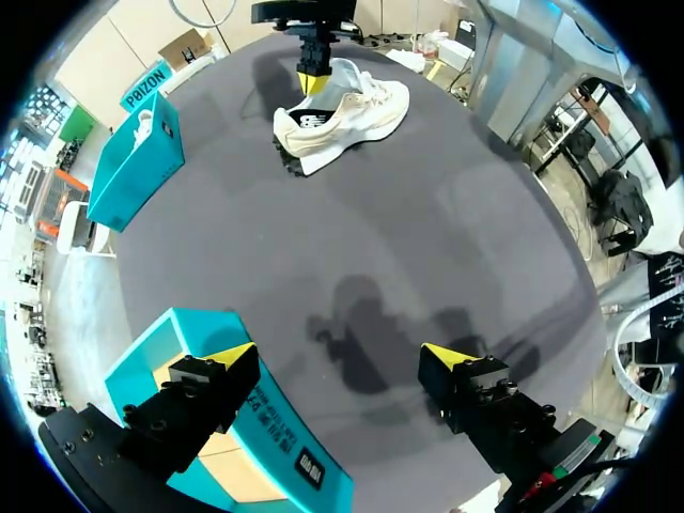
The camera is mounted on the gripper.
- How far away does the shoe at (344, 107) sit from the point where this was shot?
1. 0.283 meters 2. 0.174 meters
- 1.
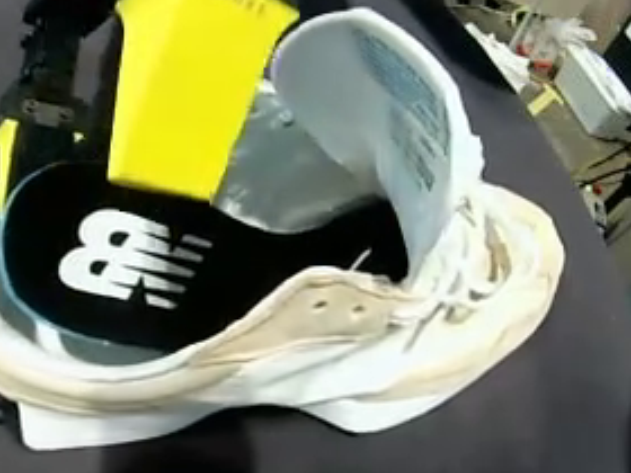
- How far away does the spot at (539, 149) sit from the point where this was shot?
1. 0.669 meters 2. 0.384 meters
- 2.
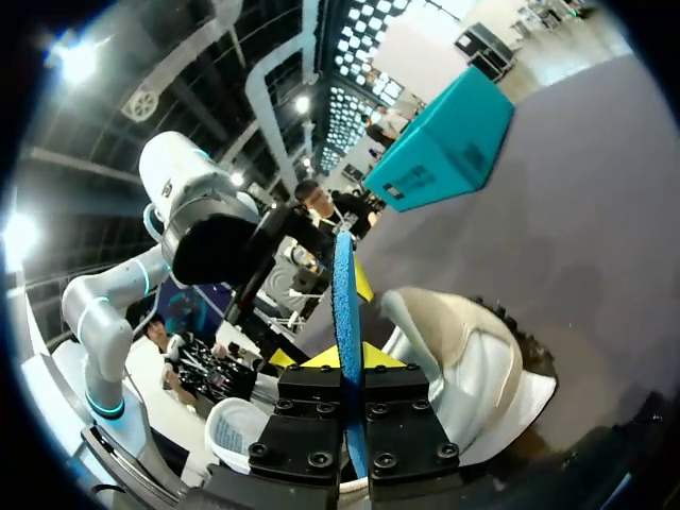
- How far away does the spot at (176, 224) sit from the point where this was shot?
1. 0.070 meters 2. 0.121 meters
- 2.
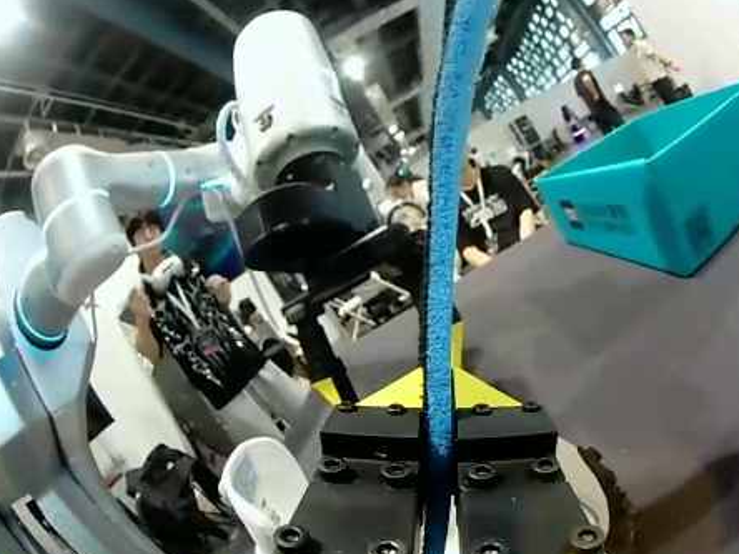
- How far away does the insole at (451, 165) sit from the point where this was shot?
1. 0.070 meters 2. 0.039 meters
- 1.
